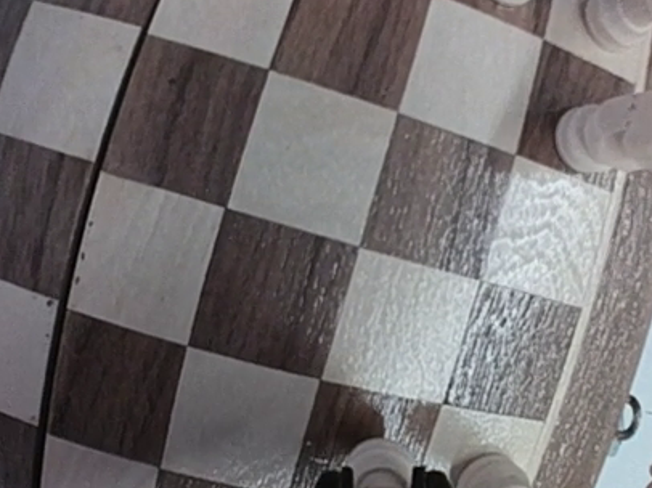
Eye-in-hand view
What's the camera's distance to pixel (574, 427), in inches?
5.1 in
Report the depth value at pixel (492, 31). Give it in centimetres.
11.8 cm
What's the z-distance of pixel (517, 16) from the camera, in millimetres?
118 mm
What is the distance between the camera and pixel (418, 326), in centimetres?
12.1 cm
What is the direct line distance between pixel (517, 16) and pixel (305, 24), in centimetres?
5.2 cm
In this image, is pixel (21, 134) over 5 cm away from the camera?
yes
